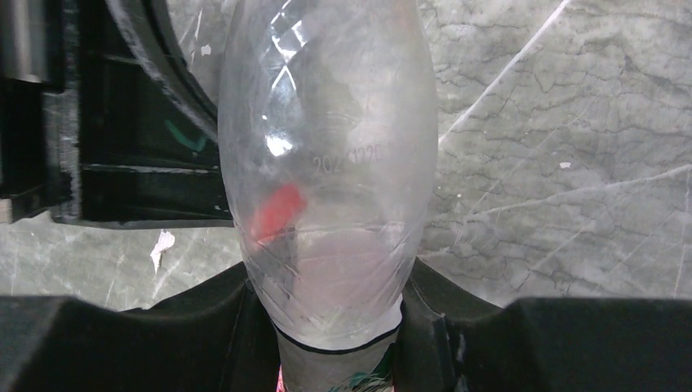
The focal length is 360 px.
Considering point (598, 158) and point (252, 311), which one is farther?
point (598, 158)

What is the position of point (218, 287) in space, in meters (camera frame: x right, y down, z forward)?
(-0.033, 0.023, 0.086)

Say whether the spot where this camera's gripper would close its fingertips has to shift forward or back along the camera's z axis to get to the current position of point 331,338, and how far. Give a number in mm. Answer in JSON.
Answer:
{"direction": "back", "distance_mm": 61}

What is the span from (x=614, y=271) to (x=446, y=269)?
0.245 feet

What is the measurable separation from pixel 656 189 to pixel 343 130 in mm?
151

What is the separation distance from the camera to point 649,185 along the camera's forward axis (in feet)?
0.495

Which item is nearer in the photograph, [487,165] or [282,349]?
[282,349]

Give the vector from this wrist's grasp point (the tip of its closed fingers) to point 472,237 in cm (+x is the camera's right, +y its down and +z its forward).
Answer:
(6.6, 0.3, 2.8)

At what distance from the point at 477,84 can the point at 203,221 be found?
0.138 meters

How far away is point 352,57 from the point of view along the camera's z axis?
8.0 cm

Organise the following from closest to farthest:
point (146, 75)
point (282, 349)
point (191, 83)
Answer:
point (282, 349) → point (146, 75) → point (191, 83)

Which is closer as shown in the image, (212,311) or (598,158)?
(212,311)

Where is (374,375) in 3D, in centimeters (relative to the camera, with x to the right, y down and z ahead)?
(0.6, 5.1, 9.9)

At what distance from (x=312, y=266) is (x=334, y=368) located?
0.030 metres

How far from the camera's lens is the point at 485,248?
0.176 metres

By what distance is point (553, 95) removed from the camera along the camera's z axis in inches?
6.20

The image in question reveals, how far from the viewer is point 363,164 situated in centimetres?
8.2

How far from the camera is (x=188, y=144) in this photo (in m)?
0.140

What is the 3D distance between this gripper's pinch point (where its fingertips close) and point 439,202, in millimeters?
60

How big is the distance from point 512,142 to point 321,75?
0.119 m

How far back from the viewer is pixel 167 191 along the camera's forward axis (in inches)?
5.64

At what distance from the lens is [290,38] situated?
0.254 feet

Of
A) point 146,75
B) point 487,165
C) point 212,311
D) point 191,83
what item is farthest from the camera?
point 487,165

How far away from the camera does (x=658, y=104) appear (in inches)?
5.76

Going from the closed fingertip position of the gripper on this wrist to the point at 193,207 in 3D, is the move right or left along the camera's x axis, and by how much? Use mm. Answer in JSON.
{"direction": "left", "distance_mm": 61}

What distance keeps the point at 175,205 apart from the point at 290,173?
0.088m

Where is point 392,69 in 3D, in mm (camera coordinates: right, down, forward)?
(10, -29, 83)
